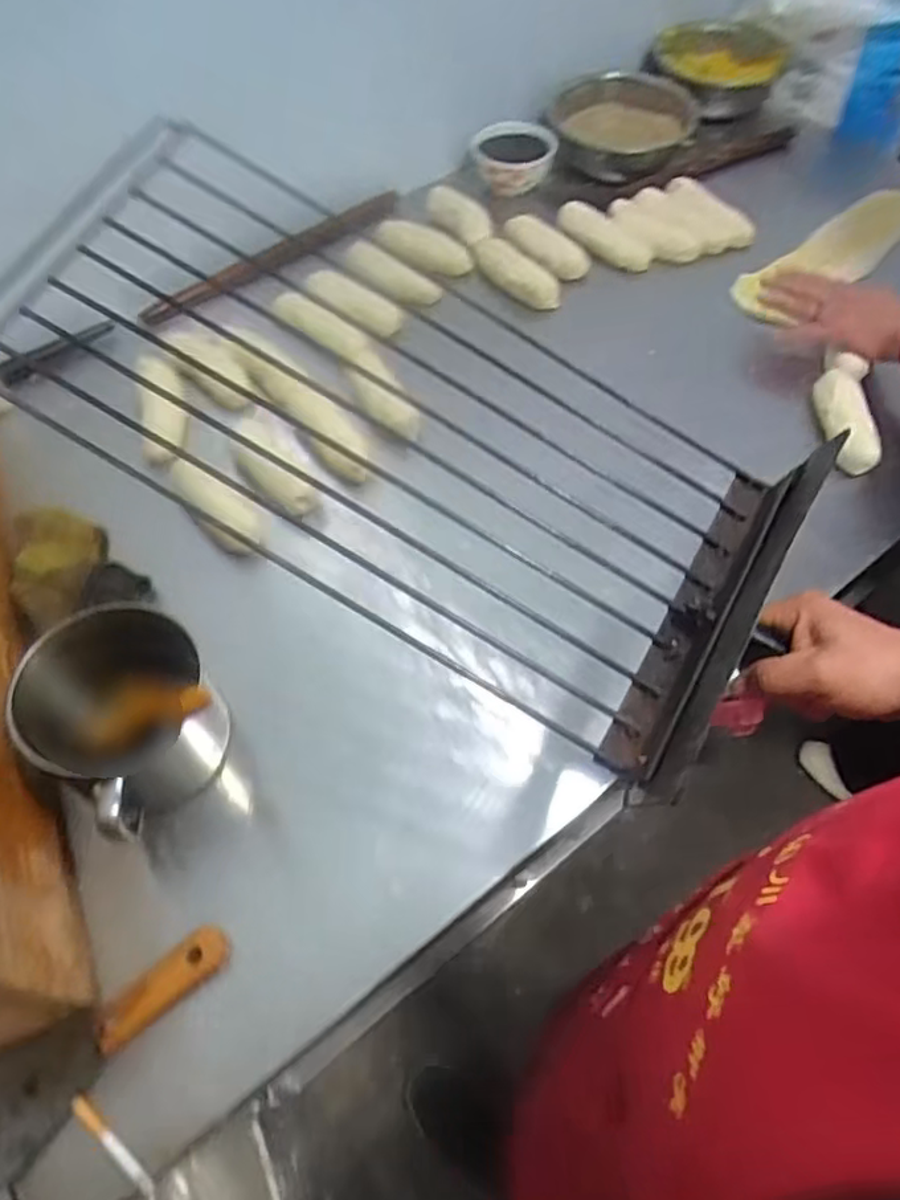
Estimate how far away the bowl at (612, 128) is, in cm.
118.4
